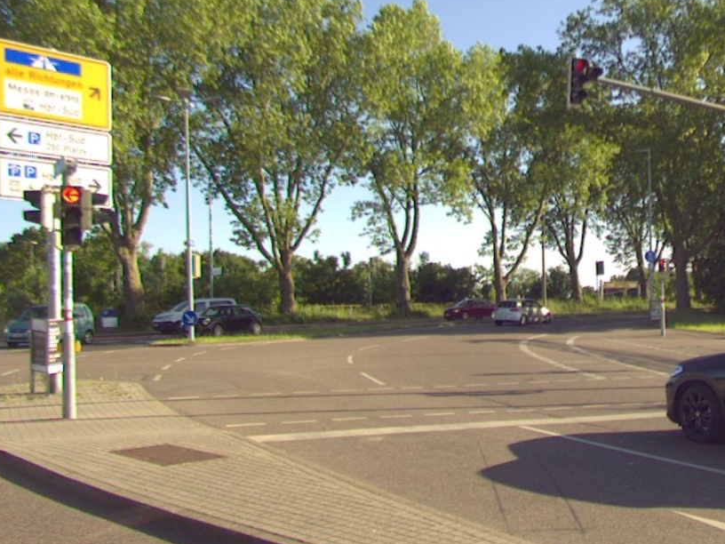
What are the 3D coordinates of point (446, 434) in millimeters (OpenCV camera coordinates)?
(1026, 1918, 10777)

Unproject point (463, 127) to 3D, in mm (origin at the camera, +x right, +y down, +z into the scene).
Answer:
(7471, -10389, 65564)

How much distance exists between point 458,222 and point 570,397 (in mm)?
51665

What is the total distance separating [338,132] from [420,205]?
8592 mm

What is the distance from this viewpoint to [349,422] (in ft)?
39.5

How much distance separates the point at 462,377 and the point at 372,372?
8.57ft

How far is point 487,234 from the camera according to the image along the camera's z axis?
247 feet

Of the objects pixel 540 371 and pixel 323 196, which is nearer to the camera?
pixel 540 371

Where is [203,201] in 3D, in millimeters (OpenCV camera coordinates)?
(-10087, -4455, 61490)

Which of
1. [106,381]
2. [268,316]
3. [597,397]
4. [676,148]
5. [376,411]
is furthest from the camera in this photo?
[268,316]

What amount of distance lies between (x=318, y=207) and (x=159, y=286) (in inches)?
447

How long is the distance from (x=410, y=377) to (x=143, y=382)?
5.38m

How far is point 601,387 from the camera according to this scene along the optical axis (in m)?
16.8

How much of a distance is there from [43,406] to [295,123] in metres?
46.1

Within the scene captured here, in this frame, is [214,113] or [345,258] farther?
[345,258]

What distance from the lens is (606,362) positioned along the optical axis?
2298 centimetres

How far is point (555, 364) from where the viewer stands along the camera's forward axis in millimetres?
22657

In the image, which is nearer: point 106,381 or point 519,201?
point 106,381

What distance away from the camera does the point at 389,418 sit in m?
12.4

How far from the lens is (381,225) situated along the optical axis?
2531 inches

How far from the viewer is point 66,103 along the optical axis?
16764 millimetres

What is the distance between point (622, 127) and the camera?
1795 inches

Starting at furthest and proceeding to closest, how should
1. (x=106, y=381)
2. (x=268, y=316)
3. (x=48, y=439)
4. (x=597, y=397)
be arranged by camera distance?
(x=268, y=316) > (x=106, y=381) > (x=597, y=397) > (x=48, y=439)
